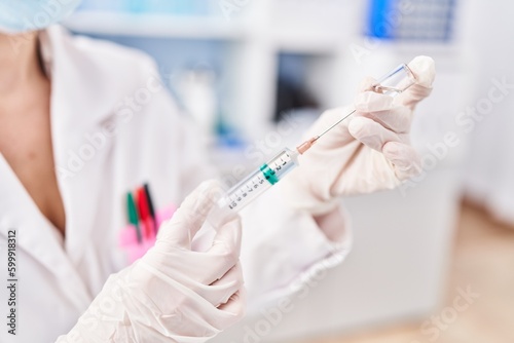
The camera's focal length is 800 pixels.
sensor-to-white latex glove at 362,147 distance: 69 centimetres
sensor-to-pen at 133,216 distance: 78 centimetres
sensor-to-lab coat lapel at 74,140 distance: 77 centimetres
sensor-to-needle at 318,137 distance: 65 centimetres
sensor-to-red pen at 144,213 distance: 79 centimetres
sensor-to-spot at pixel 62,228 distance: 76 centimetres
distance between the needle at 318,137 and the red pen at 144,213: 22 centimetres
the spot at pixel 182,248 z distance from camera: 62 centimetres
